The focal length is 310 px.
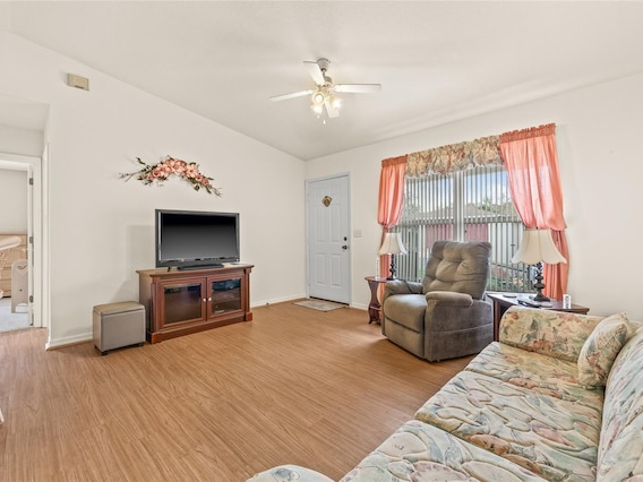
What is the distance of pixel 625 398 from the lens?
3.03 feet

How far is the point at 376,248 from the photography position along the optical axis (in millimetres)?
4556

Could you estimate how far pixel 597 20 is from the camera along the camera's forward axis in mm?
2086

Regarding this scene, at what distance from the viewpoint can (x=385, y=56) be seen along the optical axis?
8.82 ft

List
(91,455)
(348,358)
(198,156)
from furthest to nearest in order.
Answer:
(198,156) > (348,358) > (91,455)

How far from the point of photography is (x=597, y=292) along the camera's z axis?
9.29ft

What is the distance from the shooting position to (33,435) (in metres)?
1.83

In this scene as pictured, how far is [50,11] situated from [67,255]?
2.24 meters

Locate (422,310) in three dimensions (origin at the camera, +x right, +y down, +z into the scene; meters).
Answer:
(0.92, 0.63, 2.76)

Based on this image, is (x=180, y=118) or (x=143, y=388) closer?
(x=143, y=388)

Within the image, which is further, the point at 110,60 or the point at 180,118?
the point at 180,118

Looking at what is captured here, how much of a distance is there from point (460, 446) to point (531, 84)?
3.21 metres

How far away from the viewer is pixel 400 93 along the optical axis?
324 cm

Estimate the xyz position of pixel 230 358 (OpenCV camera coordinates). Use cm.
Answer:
(-85, 110, 292)

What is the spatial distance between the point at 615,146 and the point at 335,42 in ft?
8.71

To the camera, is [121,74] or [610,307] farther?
[121,74]

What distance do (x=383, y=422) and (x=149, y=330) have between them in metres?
2.71

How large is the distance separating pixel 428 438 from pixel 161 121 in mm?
4372

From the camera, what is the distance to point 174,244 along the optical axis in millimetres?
3667

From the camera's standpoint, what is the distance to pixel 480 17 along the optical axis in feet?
7.11

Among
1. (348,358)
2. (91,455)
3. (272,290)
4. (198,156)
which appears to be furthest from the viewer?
(272,290)

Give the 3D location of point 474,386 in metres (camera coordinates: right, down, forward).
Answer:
(0.73, 0.69, 1.44)

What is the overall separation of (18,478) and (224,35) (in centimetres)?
325
